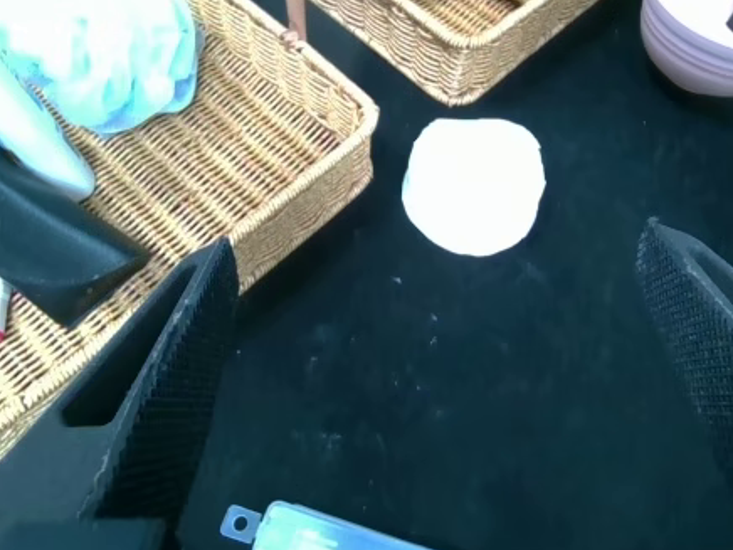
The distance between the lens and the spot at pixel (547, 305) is 37.0 centimetres.
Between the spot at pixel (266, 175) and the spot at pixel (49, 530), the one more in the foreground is the spot at pixel (49, 530).
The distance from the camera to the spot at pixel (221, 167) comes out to 39.3 centimetres.
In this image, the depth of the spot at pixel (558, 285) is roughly 37.6 centimetres.
